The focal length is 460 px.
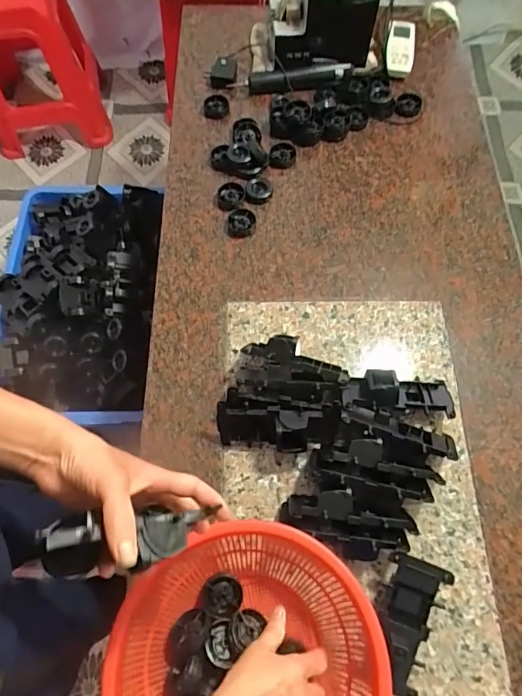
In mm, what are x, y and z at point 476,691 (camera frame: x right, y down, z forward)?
(242, 385, 521)

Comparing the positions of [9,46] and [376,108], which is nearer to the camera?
[376,108]

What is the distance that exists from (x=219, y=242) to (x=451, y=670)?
658mm

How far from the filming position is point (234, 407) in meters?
0.596

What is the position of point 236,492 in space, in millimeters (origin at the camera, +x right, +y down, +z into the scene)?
(-32, 188, 607)

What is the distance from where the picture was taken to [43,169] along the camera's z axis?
170.7 cm

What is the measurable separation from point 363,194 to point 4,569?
29.05 inches

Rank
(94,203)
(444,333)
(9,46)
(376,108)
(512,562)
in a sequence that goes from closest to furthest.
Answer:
1. (512,562)
2. (444,333)
3. (376,108)
4. (94,203)
5. (9,46)

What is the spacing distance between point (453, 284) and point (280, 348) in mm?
315

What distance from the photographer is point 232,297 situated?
0.729 meters

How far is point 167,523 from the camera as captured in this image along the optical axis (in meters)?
0.378

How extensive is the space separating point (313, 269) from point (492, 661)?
0.561 m

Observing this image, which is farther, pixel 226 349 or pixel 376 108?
pixel 376 108

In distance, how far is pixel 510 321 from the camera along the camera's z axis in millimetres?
714

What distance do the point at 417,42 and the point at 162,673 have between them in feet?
3.910

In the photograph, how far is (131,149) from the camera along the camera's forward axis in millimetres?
1698

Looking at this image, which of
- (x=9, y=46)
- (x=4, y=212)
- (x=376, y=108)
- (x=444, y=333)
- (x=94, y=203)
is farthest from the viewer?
(x=4, y=212)

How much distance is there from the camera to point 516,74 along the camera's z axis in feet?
6.607

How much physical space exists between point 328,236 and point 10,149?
1478 millimetres

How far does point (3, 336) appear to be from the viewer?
1.002 meters

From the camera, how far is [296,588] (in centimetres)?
55.8

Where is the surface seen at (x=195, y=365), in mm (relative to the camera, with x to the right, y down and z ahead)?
(-95, 25, 677)
